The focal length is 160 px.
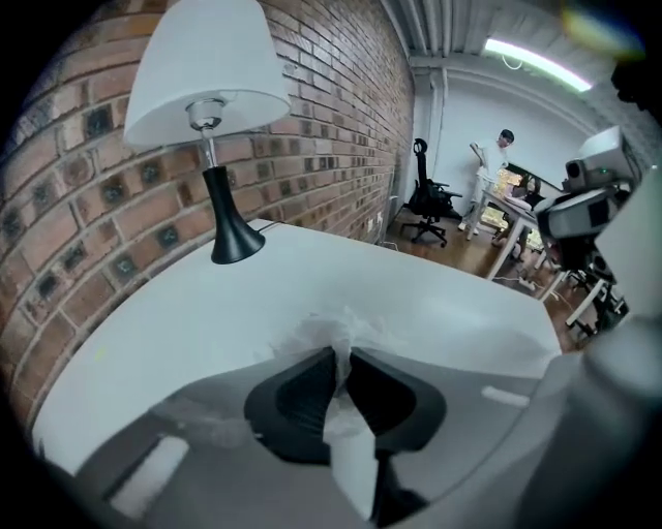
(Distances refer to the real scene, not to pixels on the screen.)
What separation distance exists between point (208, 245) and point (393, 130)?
1667 millimetres

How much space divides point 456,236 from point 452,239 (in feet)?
0.590

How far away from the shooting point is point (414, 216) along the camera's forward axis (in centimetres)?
240.6

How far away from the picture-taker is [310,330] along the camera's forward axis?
135mm

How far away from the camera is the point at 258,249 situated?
9.35 inches

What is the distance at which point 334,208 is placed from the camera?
2.253 feet

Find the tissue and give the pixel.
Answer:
(329, 334)

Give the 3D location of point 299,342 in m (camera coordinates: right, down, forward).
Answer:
(-0.032, 0.064, 0.128)

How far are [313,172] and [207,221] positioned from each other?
386 mm

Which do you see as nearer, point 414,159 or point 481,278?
point 481,278

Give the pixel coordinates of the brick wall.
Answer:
(341, 115)

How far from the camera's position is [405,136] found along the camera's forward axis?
1568mm

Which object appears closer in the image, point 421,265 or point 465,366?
point 465,366

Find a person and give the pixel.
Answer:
(488, 170)

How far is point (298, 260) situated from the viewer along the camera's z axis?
0.215 m

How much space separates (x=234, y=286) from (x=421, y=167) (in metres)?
1.926

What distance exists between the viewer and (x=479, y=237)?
6.430ft

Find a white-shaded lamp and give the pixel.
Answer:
(212, 115)

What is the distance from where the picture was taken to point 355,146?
66.1cm

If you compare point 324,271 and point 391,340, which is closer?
point 391,340

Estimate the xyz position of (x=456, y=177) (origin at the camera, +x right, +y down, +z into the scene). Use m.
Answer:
(1.943, -1.501, 1.927)
